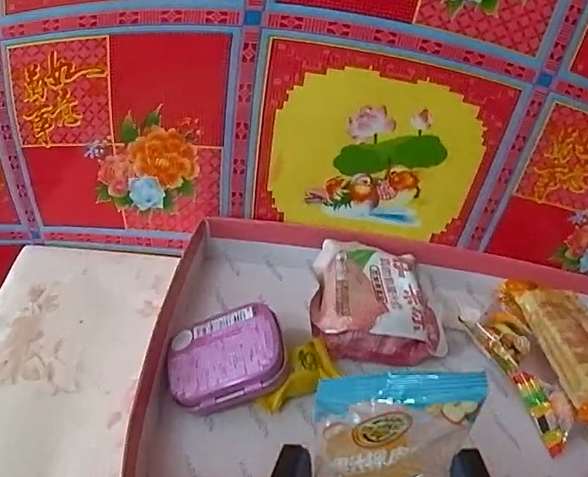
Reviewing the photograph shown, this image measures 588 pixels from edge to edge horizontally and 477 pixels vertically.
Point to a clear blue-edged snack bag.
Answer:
[397, 460]

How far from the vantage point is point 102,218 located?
0.289 meters

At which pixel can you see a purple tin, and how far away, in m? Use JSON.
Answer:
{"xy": [227, 356], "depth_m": 0.209}

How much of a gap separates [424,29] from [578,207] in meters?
0.147

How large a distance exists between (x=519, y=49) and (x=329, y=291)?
160mm

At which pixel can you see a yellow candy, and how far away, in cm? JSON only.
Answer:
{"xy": [304, 371], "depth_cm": 21.4}

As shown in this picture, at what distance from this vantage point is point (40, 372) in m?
0.221

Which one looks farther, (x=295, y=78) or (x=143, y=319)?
(x=143, y=319)

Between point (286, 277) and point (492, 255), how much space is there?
0.132 m

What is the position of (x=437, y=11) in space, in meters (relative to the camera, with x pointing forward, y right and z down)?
(0.198, 0.061, -0.110)

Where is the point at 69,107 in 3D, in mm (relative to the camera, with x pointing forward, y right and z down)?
(238, -127, -78)

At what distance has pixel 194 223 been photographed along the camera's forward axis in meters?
0.289

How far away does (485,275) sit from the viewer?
0.951ft

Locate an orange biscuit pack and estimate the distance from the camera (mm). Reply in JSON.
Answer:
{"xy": [582, 352], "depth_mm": 207}

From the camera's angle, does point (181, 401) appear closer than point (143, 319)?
Yes

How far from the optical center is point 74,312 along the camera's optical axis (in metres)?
0.256

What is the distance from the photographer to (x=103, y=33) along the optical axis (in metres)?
0.212

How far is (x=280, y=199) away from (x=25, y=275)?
0.569 ft

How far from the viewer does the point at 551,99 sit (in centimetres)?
21.5

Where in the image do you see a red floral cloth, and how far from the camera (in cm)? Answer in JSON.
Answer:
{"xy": [397, 44], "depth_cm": 21.1}

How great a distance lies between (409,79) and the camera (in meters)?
0.222

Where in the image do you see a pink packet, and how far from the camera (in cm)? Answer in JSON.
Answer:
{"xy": [377, 314], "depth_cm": 23.4}
